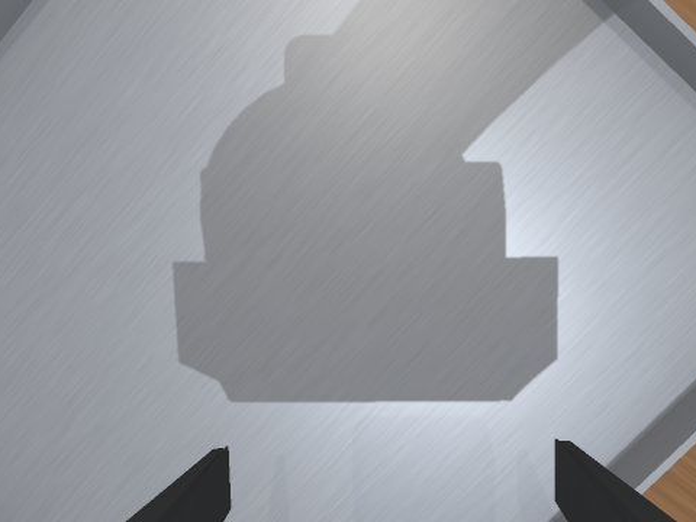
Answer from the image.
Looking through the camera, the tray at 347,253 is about 15.6 cm away.
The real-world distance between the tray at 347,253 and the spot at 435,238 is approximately 3.0 cm.
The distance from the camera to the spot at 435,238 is 15.2 cm.
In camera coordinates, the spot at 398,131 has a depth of 15.0 cm.
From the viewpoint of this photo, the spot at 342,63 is 15.0 cm away.
